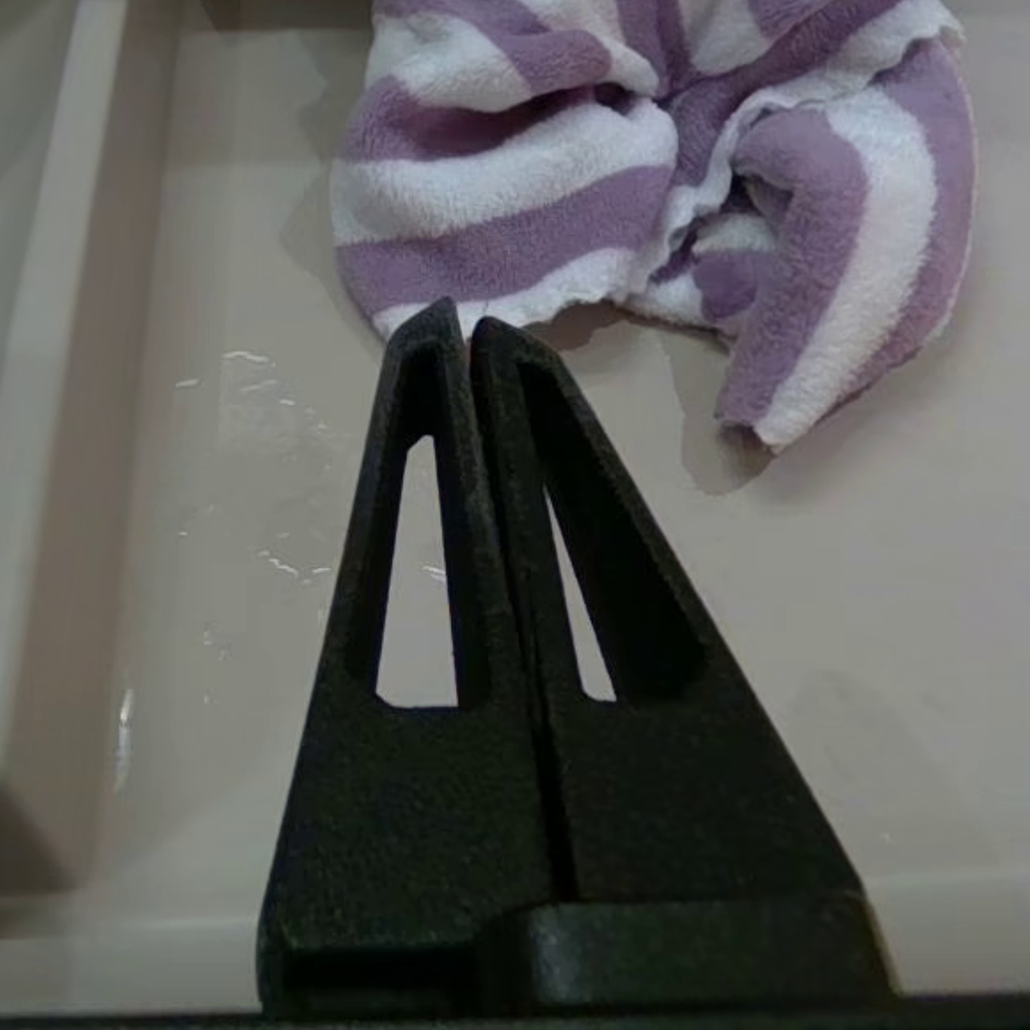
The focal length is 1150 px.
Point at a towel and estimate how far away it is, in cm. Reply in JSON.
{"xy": [661, 121], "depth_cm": 31.4}
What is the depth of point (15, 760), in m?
0.20
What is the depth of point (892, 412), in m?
0.30
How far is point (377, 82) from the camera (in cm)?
30.6
